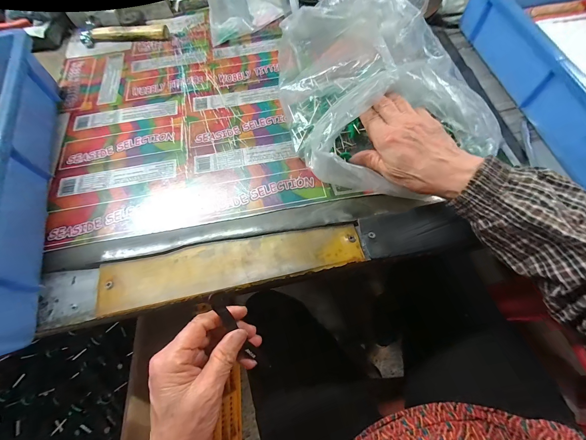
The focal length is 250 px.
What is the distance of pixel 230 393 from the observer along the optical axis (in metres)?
0.710

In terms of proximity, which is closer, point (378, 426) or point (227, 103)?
point (378, 426)

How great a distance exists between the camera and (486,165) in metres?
0.228

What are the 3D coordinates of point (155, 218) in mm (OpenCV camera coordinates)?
(-166, -1, 307)

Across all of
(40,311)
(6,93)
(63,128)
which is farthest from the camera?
(63,128)

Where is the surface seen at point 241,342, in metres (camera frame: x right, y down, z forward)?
(-0.048, 0.113, 0.236)

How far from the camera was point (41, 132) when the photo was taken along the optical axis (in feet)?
1.112

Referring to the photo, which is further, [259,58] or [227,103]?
[259,58]

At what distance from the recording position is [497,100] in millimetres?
370

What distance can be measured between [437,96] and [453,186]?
0.420 ft

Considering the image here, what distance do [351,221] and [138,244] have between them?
0.806 feet

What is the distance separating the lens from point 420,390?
420mm

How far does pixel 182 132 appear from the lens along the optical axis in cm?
36.6

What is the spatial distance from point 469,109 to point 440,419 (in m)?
0.361

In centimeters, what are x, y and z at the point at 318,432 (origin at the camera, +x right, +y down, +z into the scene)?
(5.2, 42.6, 51.2)

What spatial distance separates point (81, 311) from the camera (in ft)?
0.890

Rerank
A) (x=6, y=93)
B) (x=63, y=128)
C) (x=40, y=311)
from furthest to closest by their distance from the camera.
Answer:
1. (x=63, y=128)
2. (x=6, y=93)
3. (x=40, y=311)

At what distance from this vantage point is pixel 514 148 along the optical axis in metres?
0.336

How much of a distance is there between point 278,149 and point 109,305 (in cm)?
26.6

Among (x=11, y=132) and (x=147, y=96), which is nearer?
(x=11, y=132)

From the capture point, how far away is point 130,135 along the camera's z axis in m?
0.367

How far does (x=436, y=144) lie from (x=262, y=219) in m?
0.199

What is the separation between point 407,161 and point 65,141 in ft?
1.513
